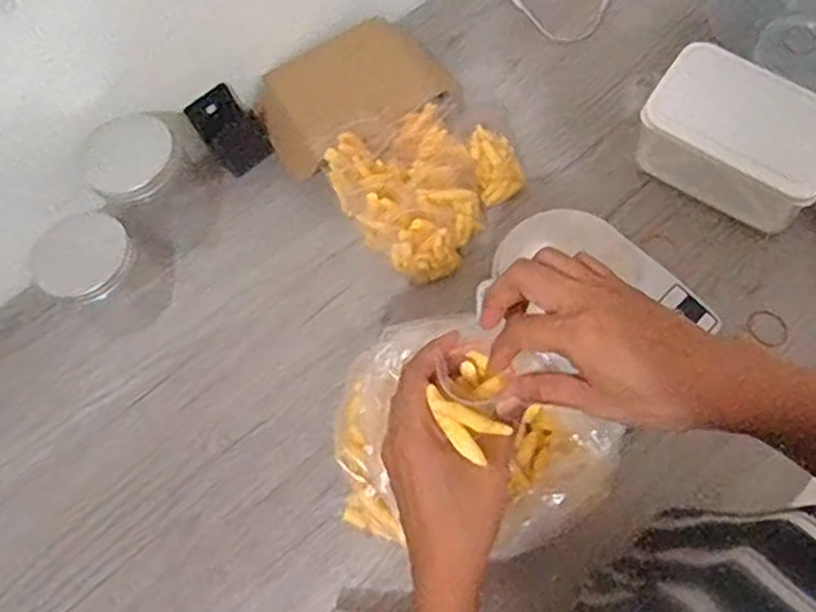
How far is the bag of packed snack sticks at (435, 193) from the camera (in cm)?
73.1
